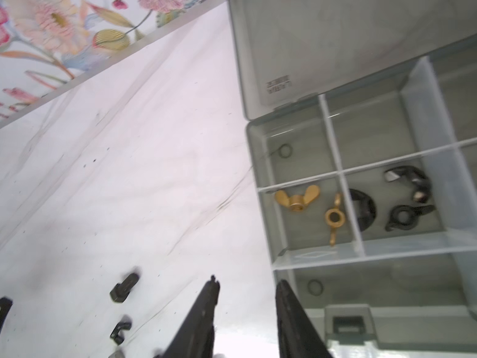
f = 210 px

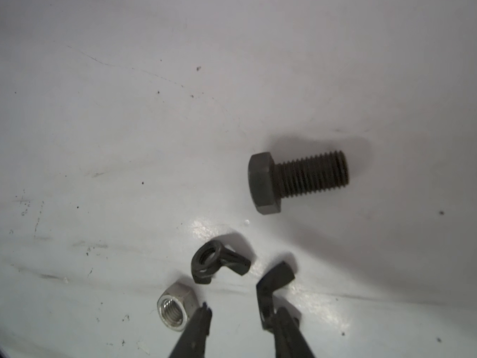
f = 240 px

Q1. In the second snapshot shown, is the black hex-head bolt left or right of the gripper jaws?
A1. right

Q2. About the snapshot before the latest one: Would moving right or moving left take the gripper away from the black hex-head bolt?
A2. right

